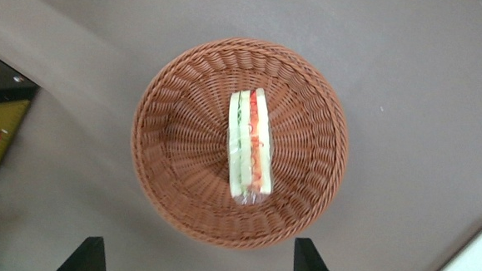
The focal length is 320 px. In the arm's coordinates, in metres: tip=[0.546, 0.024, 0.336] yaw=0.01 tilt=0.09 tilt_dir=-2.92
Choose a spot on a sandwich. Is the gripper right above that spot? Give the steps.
Sandwich: at (250, 145)
Spot straight below the gripper: (232, 146)
Gap right in the picture ~ 0.022 m
Gap up in the picture ~ 0.001 m
Picture right, in the arm's axes = (cos(yaw), sin(yaw)) = (cos(0.01), sin(0.01)) = (1.000, 0.010)
Picture up, in the arm's axes = (-sin(yaw), cos(yaw)) = (-0.010, 1.000)
Move = gap right * picture right + gap up * picture up = 0.022 * (1.000, 0.010) + 0.001 * (-0.010, 1.000) = (0.022, 0.001) m
Goal = tip + move = (0.546, 0.024) + (0.022, 0.001) = (0.568, 0.025) m
Distance to move = sqrt(0.022**2 + 0.001**2) = 0.022 m
Lined up (within 0.02 m)? 0.022 >= 0.02, so no
